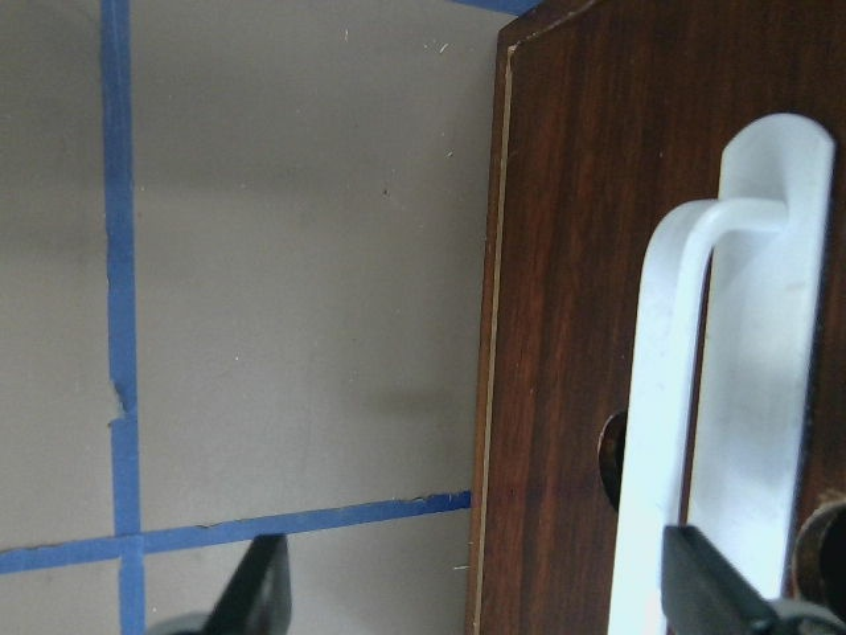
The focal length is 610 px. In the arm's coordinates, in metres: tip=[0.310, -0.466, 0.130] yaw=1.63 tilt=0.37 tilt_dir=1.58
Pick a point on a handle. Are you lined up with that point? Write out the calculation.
Handle: at (759, 234)
Going straight down, the gripper lands at: (349, 415)
Gap right in the image ≈ 0.064 m
Gap up in the image ≈ 0.079 m
Image right, in the arm's axes = (cos(yaw), sin(yaw)) = (cos(1.63), sin(1.63)) = (-0.059, 0.998)
Image up, in the arm's axes = (-sin(yaw), cos(yaw)) = (-0.998, -0.059)
Move = gap right · image right + gap up · image up = 0.064 · (-0.059, 0.998) + 0.079 · (-0.998, -0.059) = (-0.083, 0.059) m
Goal = tip + move = (0.310, -0.466) + (-0.083, 0.059) = (0.227, -0.407) m
Length of the move = √((-0.083)² + 0.059²) = 0.102 m
Lined up (within 0.02 m)? 0.102 ≥ 0.02, so no
